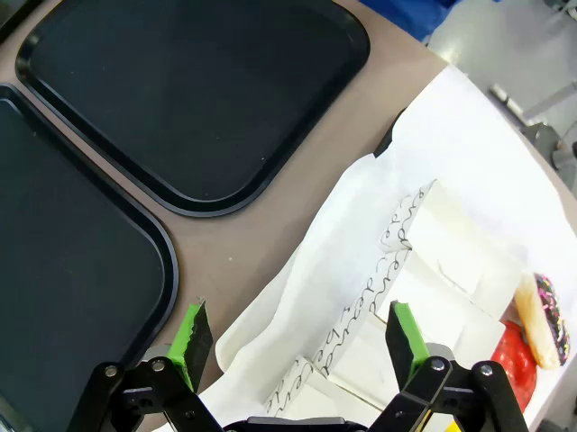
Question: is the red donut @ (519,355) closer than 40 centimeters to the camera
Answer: yes

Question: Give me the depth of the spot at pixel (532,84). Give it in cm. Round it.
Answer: 109 centimeters from the camera.

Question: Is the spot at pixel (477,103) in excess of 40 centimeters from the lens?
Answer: no

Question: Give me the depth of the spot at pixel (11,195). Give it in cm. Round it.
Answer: About 21 centimeters from the camera.

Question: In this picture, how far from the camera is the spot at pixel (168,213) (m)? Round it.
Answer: About 0.22 meters.

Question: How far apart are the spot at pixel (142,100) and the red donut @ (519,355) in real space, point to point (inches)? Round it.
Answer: ~14 inches

